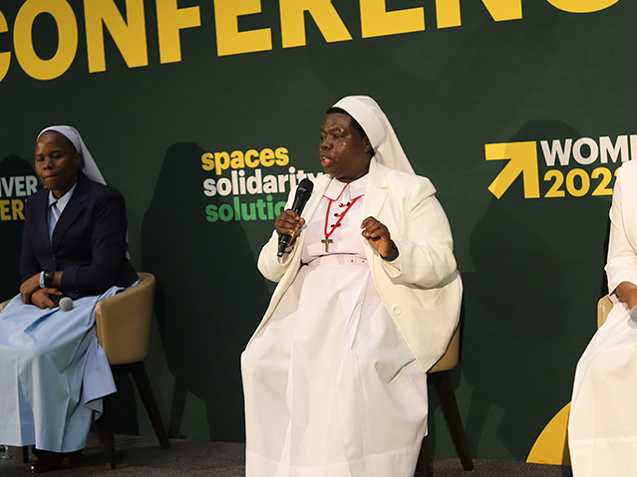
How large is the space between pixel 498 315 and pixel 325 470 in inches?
46.8

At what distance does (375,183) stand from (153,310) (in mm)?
1434

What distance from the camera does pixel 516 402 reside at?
175 inches

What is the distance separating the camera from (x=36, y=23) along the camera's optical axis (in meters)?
5.57

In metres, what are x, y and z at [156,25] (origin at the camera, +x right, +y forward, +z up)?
(-0.82, 5.21, 1.08)

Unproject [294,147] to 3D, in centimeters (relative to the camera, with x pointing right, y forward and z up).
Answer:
(-11, 488, 43)

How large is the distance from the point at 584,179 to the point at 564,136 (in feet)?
0.64

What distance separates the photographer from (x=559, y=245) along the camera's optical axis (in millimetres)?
4303

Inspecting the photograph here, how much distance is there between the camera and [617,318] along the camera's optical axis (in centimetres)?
361

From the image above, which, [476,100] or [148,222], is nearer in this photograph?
[476,100]

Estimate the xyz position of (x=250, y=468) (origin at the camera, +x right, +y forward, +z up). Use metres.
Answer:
(-0.26, 3.91, -0.88)

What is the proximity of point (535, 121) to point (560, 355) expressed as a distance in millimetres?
984

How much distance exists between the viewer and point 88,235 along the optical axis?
4734 mm

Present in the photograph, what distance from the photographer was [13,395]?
443 centimetres

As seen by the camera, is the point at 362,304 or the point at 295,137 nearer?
the point at 362,304

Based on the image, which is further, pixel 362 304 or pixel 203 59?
pixel 203 59

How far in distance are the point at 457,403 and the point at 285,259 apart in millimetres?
1066

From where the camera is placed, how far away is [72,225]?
4.73 metres

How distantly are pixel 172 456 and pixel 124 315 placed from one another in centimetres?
73

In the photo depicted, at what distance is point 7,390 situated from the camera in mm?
4444

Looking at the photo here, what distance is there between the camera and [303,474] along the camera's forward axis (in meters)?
3.74
